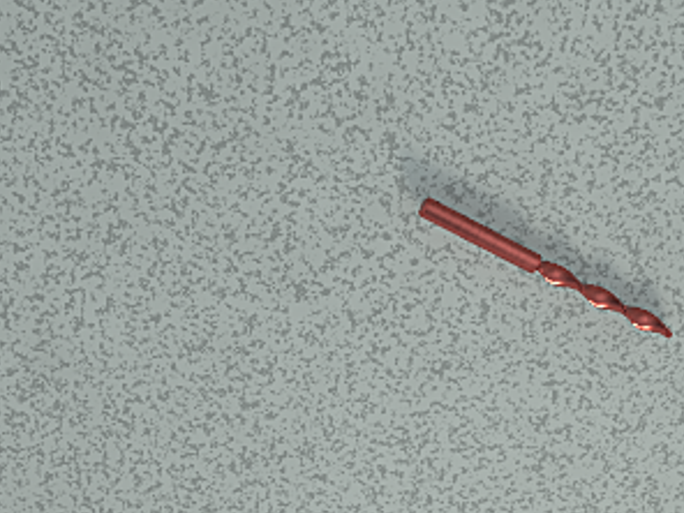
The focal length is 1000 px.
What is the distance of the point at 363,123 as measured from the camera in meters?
0.170

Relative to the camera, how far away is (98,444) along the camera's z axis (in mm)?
195

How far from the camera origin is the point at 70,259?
0.592 feet

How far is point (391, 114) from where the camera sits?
6.67 inches

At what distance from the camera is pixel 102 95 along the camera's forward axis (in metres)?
0.169
